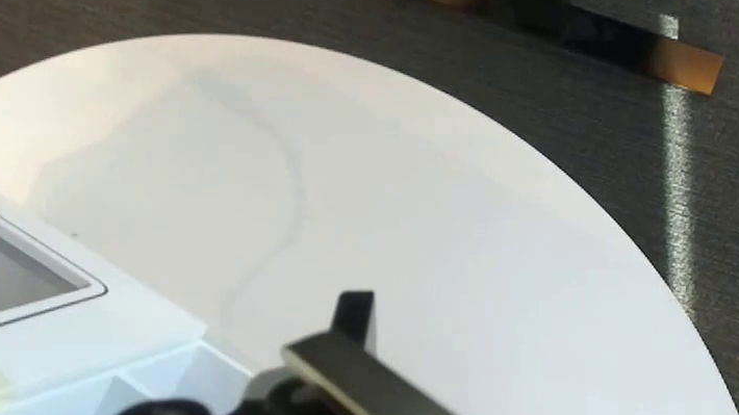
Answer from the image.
Camera distance of the white round table at pixel (435, 230)?
[a] 1.1 m [b] 0.6 m
Answer: [b]
In terms of depth, which comes first from the camera: the point at (482, 4) or the point at (189, 377)?
[a] the point at (189, 377) [b] the point at (482, 4)
Answer: [a]
Need depth of the point at (714, 205) from the camera.
[a] 1.3 m [b] 5.1 m [c] 3.2 m [d] 2.0 m
Answer: [a]
